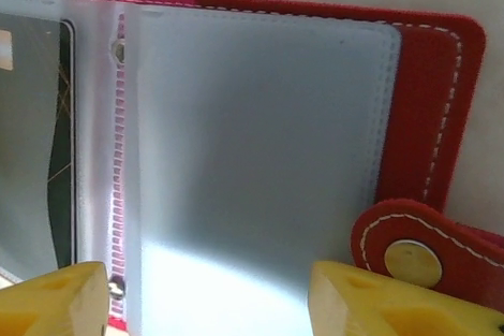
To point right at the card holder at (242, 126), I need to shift 8mm right and 29mm up.
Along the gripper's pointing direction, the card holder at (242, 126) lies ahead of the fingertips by 19mm.
